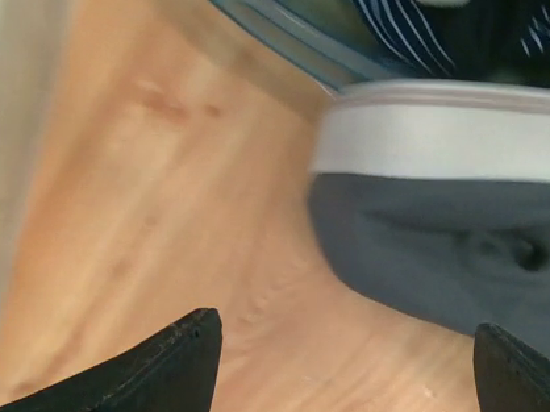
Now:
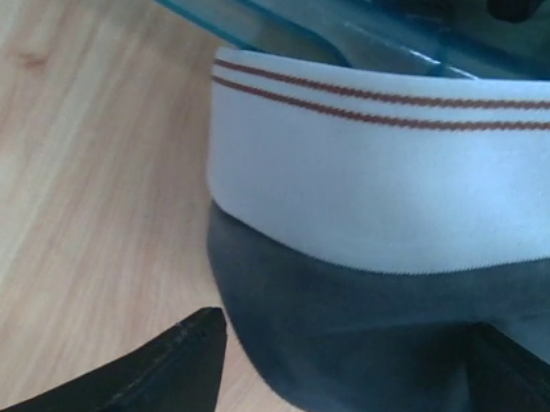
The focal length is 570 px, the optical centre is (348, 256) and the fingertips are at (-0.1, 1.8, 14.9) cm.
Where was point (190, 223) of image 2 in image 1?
[291, 212]
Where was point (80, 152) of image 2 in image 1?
[231, 163]
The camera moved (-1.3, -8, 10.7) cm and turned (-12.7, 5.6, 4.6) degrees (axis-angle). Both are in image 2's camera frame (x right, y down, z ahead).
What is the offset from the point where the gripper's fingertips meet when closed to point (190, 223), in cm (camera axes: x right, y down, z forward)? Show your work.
Match in image 1: (291, 212)
Lens distortion: small
Corrected for the turn = (291, 212) rotated by (12.7, -5.6, -4.6) degrees = (221, 86)
Disparity in y = 86 - 223 = -137 px
Pixels from centre = 86 - 256 = -170 px
Depth = (focal length * move down - pixels from centre * move ahead) / disparity = (570 * (-8) - (-170) * 10.7) / (-137) = (-4560 - (-1819)) / (-137) = -2741 / (-137) = 20.0 cm
Right of the camera = (x - centre x) * depth / focal length = (190 - 348) * 20.0 / 570 = -5.5 cm
Down from the camera = (y - centre y) * depth / focal length = (223 - 256) * 20.0 / 570 = -1.2 cm
From the fingertips = (right, down, depth) - fingertips = (-5.5, -1.2, 20.0) - (-0.1, 1.8, 14.9) = (-5.4, -3.0, 5.1) cm
Between the fingers? no
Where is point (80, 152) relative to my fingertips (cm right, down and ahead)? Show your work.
Match in image 1: (231, 163)
Lens distortion: small
Corrected for the turn = (231, 163) rotated by (12.7, -5.6, -4.6) degrees = (149, 35)
Disparity in y = 35 - 152 = -117 px
Pixels from centre = 35 - 256 = -221 px
Depth = (focal length * move down - pixels from centre * move ahead) / disparity = (570 * (-8) - (-221) * 10.7) / (-117) = (-4560 - (-2364.7)) / (-117) = -2195.3 / (-117) = 18.8 cm
Right of the camera = (x - centre x) * depth / focal length = (80 - 348) * 18.8 / 570 = -8.8 cm
Down from the camera = (y - centre y) * depth / focal length = (152 - 256) * 18.8 / 570 = -3.4 cm
From the fingertips = (right, down, depth) - fingertips = (-8.8, -3.4, 18.8) - (-0.1, 1.8, 14.9) = (-8.7, -5.2, 3.9) cm
Between the fingers? no
